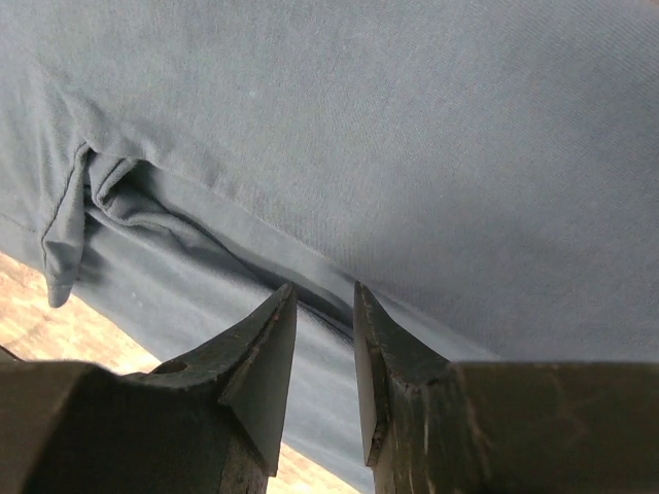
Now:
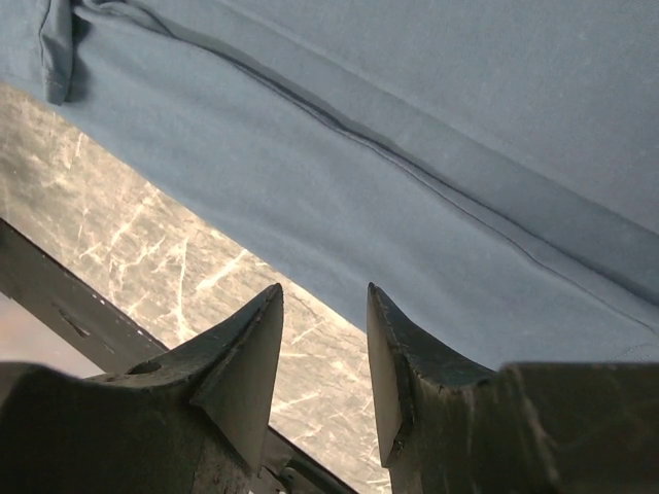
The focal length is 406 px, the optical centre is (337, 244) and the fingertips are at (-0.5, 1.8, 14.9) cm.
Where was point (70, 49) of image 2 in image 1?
[81, 245]
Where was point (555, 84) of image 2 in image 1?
out of view
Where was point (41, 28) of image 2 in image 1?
[45, 235]
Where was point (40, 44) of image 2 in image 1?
[43, 249]
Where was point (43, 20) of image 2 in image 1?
[47, 227]
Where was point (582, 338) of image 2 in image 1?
out of view
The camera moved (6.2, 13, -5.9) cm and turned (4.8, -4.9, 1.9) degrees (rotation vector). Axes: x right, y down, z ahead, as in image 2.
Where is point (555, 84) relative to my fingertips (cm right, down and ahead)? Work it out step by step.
Match in image 1: out of view, so can't triangulate
Depth by eye ≈ 17.0 cm
Right of the camera = (x - centre x) × depth / focal length = (555 - 337) × 17.0 / 406 = 9.1 cm
Down from the camera = (y - centre y) × depth / focal length = (84 - 244) × 17.0 / 406 = -6.7 cm
From the fingertips = (right, down, depth) - fingertips = (9.1, -6.7, 17.0) - (-0.5, 1.8, 14.9) = (9.6, -8.5, 2.1) cm
Between the fingers? no
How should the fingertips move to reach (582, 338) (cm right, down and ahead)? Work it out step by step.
Match in image 1: out of view, so can't triangulate
Depth by eye ≈ 21.4 cm
Right of the camera ≈ 13.1 cm
Down from the camera ≈ 5.0 cm
From the fingertips = (right, down, depth) - fingertips = (13.1, 5.0, 21.4) - (-0.5, 1.8, 14.9) = (13.6, 3.2, 6.5) cm
Between the fingers? no
